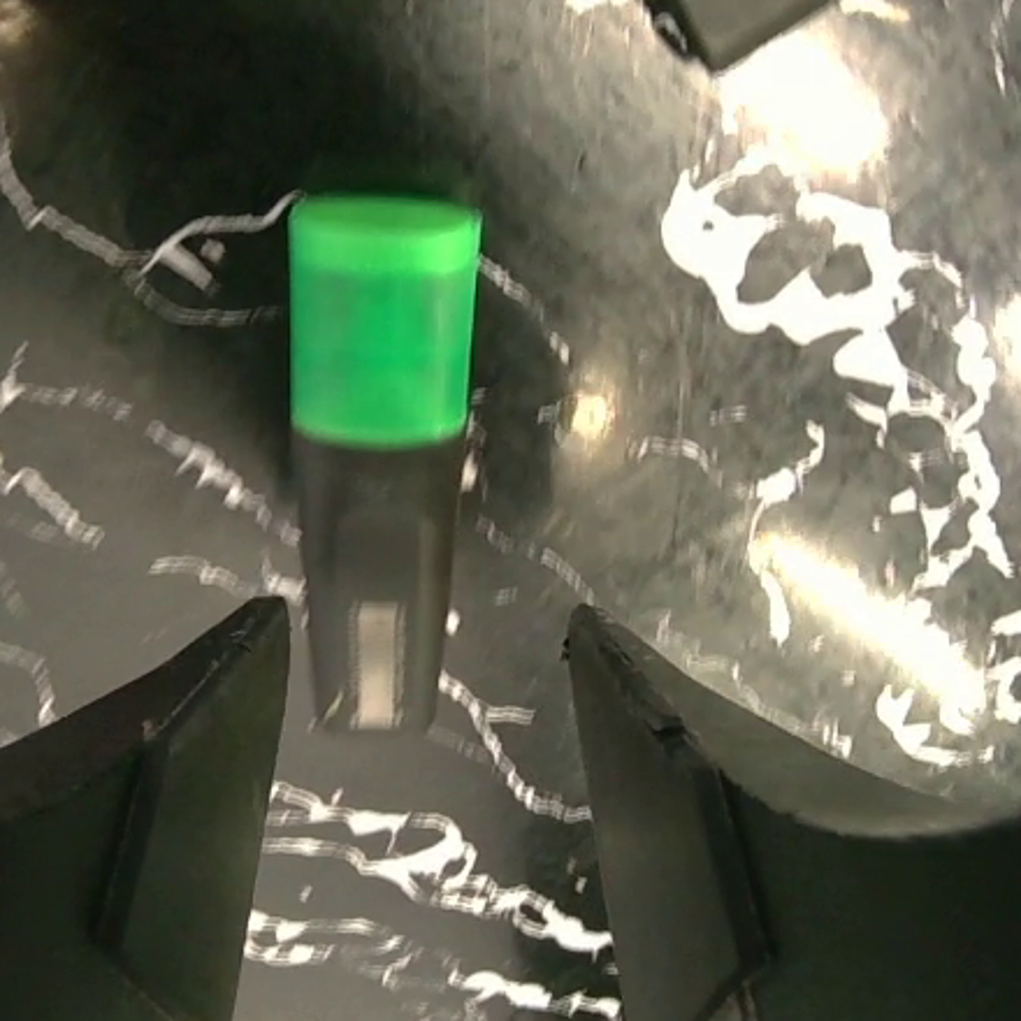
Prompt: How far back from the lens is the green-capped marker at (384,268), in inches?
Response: 5 in

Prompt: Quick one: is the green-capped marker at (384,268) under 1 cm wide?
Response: No

